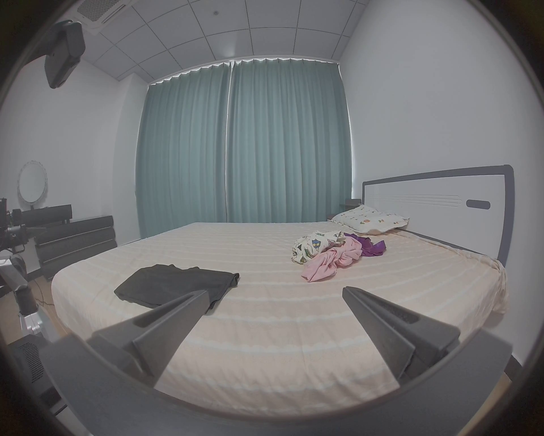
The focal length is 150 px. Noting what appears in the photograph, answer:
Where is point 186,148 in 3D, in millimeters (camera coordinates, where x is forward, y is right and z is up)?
(1810, -1231, 1009)

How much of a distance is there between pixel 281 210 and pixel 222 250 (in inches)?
50.42

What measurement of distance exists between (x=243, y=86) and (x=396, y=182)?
7.470 feet

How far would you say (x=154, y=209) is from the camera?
1.94 m

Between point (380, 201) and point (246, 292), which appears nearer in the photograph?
point (246, 292)

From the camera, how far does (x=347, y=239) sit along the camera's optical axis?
631 mm

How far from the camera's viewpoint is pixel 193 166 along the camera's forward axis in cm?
184.8

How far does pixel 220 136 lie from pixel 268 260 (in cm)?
186.7

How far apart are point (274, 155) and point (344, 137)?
3.341ft

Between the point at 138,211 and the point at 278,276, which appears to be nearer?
the point at 278,276

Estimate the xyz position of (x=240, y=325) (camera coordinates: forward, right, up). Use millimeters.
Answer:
(267, -66, -226)

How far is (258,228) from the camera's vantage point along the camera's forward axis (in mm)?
1293

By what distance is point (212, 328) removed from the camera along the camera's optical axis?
0.25m

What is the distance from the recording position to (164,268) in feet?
1.44

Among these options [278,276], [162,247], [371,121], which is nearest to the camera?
[278,276]

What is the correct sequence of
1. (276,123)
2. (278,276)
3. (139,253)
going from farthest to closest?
(276,123) → (139,253) → (278,276)

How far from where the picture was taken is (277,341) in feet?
0.75

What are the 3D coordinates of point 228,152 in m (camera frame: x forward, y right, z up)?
(1.808, -0.578, 0.873)

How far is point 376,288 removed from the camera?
35.9 centimetres

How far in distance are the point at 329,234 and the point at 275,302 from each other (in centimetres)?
43.7

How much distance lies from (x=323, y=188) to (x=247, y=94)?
1.71 meters

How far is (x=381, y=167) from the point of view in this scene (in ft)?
3.97

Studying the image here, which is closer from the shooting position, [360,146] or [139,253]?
[139,253]
